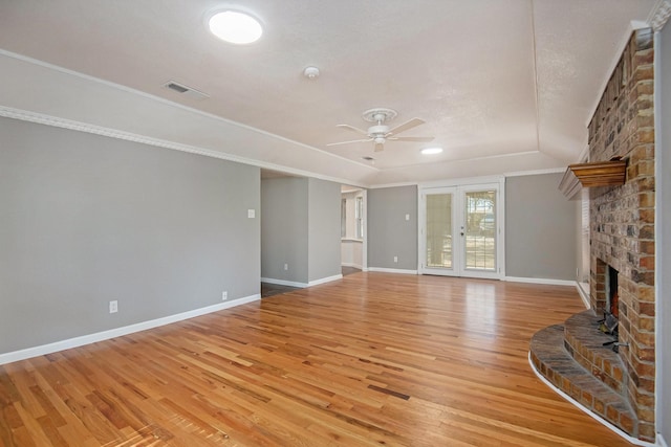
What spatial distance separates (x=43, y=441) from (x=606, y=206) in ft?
13.3

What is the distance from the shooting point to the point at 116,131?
3527 millimetres

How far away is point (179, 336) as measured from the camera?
356 centimetres

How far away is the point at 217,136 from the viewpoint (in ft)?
13.8

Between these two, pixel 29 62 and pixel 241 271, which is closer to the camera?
pixel 29 62

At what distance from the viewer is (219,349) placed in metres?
3.19

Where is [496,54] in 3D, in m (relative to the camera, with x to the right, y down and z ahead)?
(1.19, -1.24, 2.43)

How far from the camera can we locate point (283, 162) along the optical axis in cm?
553

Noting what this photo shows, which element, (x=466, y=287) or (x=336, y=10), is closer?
(x=336, y=10)

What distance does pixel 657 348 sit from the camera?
1.68 metres

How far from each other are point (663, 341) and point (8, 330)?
15.3 feet

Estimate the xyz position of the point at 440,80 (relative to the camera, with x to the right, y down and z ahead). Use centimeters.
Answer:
(91, -124, 285)

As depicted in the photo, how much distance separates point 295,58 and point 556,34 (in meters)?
1.69

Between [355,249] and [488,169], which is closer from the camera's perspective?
[488,169]

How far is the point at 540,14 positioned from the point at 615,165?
3.19 ft

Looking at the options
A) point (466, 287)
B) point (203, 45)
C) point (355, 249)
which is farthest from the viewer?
point (355, 249)

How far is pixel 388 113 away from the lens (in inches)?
141

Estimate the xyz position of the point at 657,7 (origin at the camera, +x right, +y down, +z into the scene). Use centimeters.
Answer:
(154, -103, 158)

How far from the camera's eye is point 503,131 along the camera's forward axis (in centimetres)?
448

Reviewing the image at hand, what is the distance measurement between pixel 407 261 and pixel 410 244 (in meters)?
0.42

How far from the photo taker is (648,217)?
1.72m

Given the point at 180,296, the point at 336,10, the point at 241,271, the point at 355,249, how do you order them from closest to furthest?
the point at 336,10
the point at 180,296
the point at 241,271
the point at 355,249

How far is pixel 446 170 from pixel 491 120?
2892 millimetres
